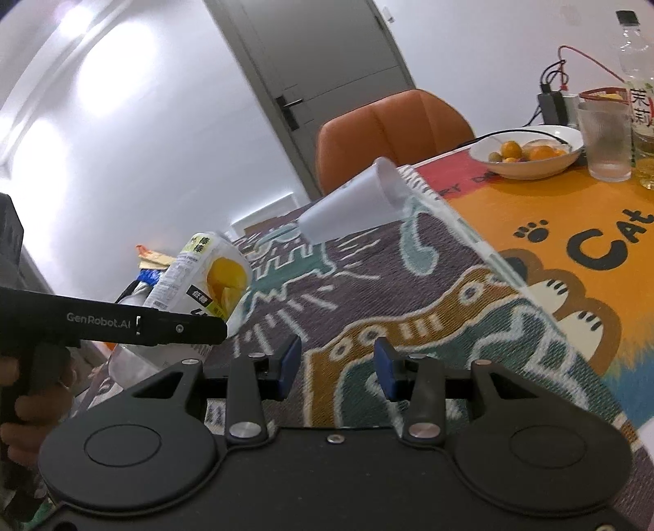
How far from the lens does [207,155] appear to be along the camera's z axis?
1.678 metres

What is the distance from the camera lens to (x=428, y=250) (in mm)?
288

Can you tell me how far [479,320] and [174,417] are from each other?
19.4cm

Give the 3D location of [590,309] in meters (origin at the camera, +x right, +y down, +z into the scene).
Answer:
(0.191, 0.029, 0.167)

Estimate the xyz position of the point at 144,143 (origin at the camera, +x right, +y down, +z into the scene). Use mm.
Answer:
(-1249, -833, 1582)

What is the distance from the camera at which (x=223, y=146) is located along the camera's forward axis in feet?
5.456

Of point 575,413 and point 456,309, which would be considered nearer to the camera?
point 575,413

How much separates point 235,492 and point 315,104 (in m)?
1.847

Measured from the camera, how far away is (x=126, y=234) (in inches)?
72.90

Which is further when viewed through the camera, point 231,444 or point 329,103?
point 329,103

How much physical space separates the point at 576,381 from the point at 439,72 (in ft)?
4.915

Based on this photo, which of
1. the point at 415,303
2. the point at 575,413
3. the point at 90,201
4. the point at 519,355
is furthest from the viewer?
the point at 90,201

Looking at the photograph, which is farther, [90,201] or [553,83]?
[90,201]

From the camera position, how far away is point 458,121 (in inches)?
29.11

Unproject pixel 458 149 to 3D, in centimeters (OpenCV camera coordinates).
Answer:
(26.8, -26.5, 58.9)

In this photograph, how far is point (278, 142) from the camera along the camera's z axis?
168.2cm

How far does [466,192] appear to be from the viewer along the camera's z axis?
16.16 inches

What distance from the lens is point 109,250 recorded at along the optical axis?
1889 millimetres

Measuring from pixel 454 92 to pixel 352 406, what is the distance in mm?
1420

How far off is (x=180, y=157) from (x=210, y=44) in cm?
75.3

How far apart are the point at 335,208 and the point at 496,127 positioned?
970mm

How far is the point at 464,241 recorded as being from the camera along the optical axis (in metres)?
0.266

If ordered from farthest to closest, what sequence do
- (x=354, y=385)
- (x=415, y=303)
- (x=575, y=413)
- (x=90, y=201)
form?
(x=90, y=201), (x=415, y=303), (x=354, y=385), (x=575, y=413)
